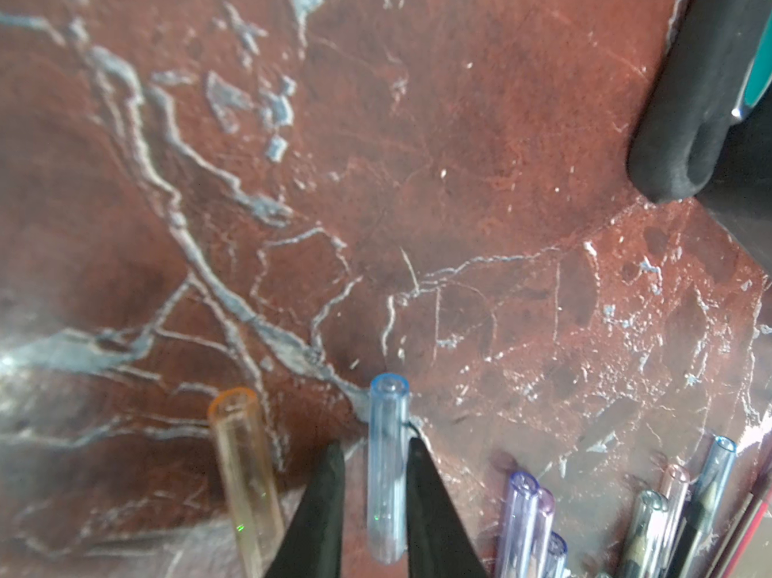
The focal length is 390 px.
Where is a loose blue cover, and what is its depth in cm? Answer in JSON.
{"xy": [388, 466], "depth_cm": 9.8}
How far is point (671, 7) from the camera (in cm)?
11.8
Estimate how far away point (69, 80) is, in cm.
6.0
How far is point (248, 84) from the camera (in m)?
0.07
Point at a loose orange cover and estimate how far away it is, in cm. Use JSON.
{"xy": [244, 466], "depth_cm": 8.2}
